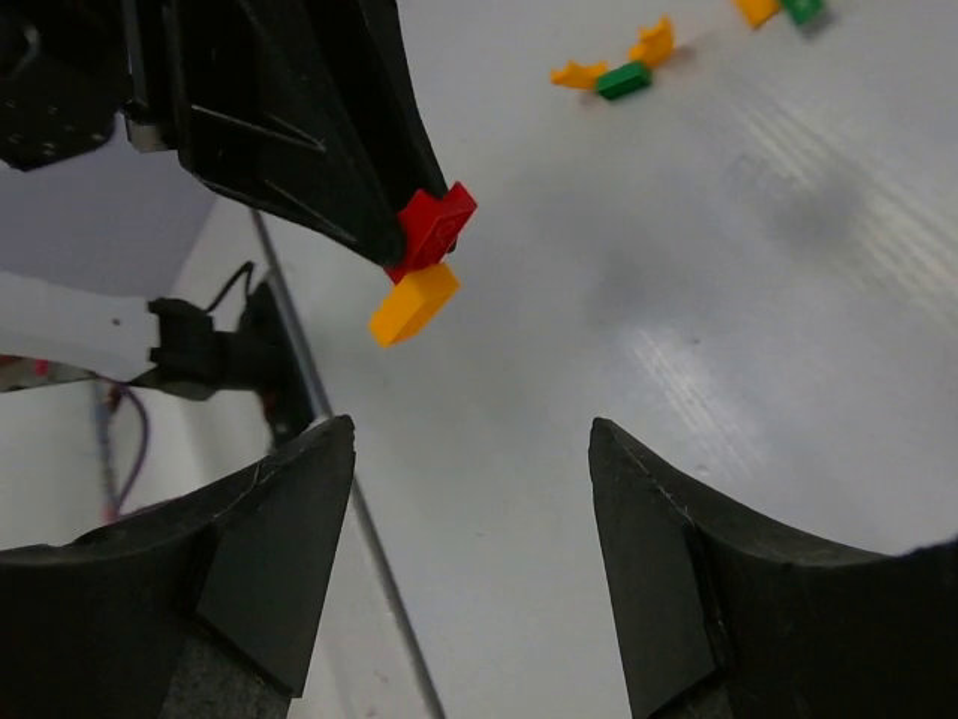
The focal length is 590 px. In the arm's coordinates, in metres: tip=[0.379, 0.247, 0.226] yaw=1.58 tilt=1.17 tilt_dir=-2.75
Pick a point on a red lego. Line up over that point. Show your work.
Red lego: pixel (430, 220)
Spot straight below the gripper: (755, 436)
Gap right in the picture ~ -0.007 m
Gap up in the picture ~ 0.055 m
Picture right, in the arm's axes = (cos(yaw), sin(yaw)) = (cos(1.58), sin(1.58)) = (-0.009, 1.000)
Picture up, in the arm's axes = (-sin(yaw), cos(yaw)) = (-1.000, -0.009)
Move = gap right * picture right + gap up * picture up = -0.007 * (-0.009, 1.000) + 0.055 * (-1.000, -0.009) = (-0.055, -0.007) m
Goal = tip + move = (0.379, 0.247) + (-0.055, -0.007) = (0.324, 0.240) m
Distance to move = sqrt((-0.055)**2 + (-0.007)**2) = 0.055 m
Lined up already (within 0.02 m)? 0.055 >= 0.02, so no
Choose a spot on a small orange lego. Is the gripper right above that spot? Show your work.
Small orange lego: pixel (656, 41)
Spot straight below the gripper: (755, 436)
Gap right in the picture ~ -0.031 m
Gap up in the picture ~ 0.225 m
Picture right, in the arm's axes = (cos(yaw), sin(yaw)) = (cos(1.58), sin(1.58)) = (-0.009, 1.000)
Picture up, in the arm's axes = (-sin(yaw), cos(yaw)) = (-1.000, -0.009)
Move = gap right * picture right + gap up * picture up = -0.031 * (-0.009, 1.000) + 0.225 * (-1.000, -0.009) = (-0.225, -0.033) m
Goal = tip + move = (0.379, 0.247) + (-0.225, -0.033) = (0.154, 0.214) m
Distance to move = sqrt((-0.225)**2 + (-0.033)**2) = 0.227 m
Lined up (within 0.02 m)? 0.227 >= 0.02, so no
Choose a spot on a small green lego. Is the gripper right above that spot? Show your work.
Small green lego: pixel (630, 78)
Spot straight below the gripper: (755, 436)
Gap right in the picture ~ -0.052 m
Gap up in the picture ~ 0.215 m
Picture right, in the arm's axes = (cos(yaw), sin(yaw)) = (cos(1.58), sin(1.58)) = (-0.009, 1.000)
Picture up, in the arm's axes = (-sin(yaw), cos(yaw)) = (-1.000, -0.009)
Move = gap right * picture right + gap up * picture up = -0.052 * (-0.009, 1.000) + 0.215 * (-1.000, -0.009) = (-0.215, -0.054) m
Goal = tip + move = (0.379, 0.247) + (-0.215, -0.054) = (0.164, 0.193) m
Distance to move = sqrt((-0.215)**2 + (-0.054)**2) = 0.222 m
Lined up (within 0.02 m)? 0.222 >= 0.02, so no
